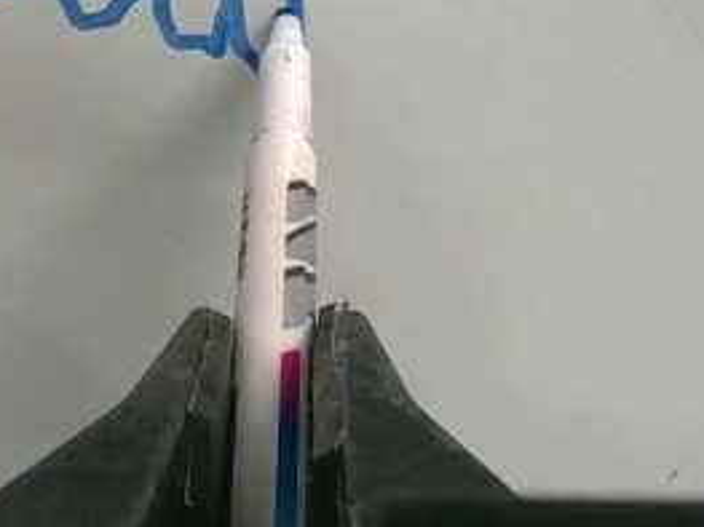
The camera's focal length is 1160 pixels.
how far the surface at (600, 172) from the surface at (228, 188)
67 mm
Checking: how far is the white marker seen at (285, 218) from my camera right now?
149 mm
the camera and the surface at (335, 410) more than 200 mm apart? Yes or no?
No
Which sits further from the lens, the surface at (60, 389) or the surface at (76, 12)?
The surface at (60, 389)
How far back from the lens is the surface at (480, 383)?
243 mm
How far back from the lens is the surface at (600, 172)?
209 mm
